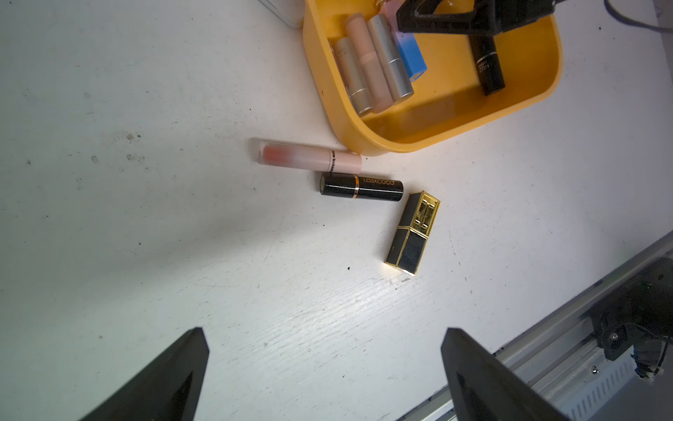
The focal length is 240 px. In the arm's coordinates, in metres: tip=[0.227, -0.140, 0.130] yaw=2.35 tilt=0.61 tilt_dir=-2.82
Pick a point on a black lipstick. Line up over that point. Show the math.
Black lipstick: at (361, 187)
Where the gripper would land: (292, 278)
Error right in the picture ≈ 0.058 m
Error up in the picture ≈ 0.076 m
Picture right, in the arm's axes = (cos(yaw), sin(yaw)) = (cos(2.35), sin(2.35)) = (-0.703, 0.711)
Picture up, in the arm's axes = (-sin(yaw), cos(yaw)) = (-0.711, -0.703)
Move = error right · picture right + error up · picture up = 0.058 · (-0.703, 0.711) + 0.076 · (-0.711, -0.703) = (-0.095, -0.012) m
Target = tip + move = (0.227, -0.140) + (-0.095, -0.012) = (0.132, -0.152) m
Distance to move = √((-0.095)² + (-0.012)²) = 0.096 m
Lined up to begin with (within 0.02 m)? 0.096 ≥ 0.02, so no
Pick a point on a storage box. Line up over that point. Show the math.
Storage box: at (364, 131)
Where the gripper would land: (292, 278)
Error right in the picture ≈ 0.040 m
Error up in the picture ≈ 0.106 m
Picture right, in the arm's axes = (cos(yaw), sin(yaw)) = (cos(2.35), sin(2.35)) = (-0.703, 0.711)
Picture up, in the arm's axes = (-sin(yaw), cos(yaw)) = (-0.711, -0.703)
Move = error right · picture right + error up · picture up = 0.040 · (-0.703, 0.711) + 0.106 · (-0.711, -0.703) = (-0.103, -0.046) m
Target = tip + move = (0.227, -0.140) + (-0.103, -0.046) = (0.124, -0.186) m
Distance to move = √((-0.103)² + (-0.046)²) = 0.113 m
Lined up to begin with (within 0.02 m)? 0.113 ≥ 0.02, so no
